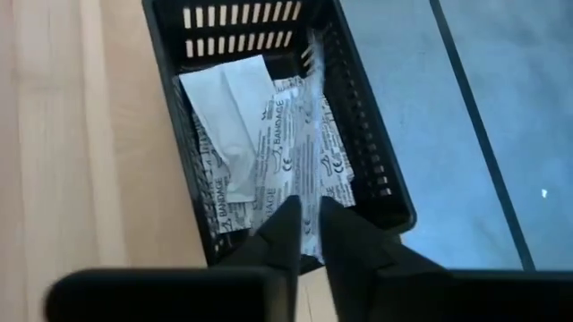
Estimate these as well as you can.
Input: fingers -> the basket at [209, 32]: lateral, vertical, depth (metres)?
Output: left 0.055 m / up 0.066 m / forward 0.092 m
